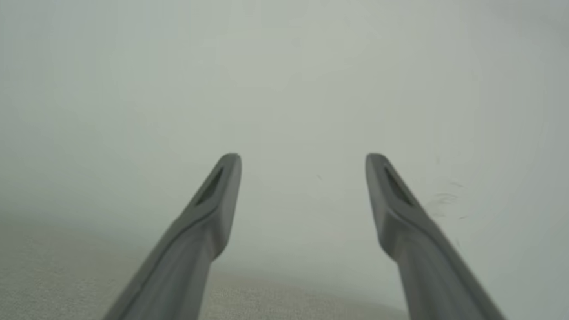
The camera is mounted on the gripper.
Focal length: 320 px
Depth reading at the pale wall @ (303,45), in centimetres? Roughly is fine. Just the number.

50

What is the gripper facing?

It is facing a plain, pale wall with a few faint marks, above a speckled floor or carpet-like surface.

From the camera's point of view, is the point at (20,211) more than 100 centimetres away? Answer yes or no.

No.

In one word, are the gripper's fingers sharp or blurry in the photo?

Blurry

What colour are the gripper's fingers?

Dark grey

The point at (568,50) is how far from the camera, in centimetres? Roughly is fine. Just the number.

45

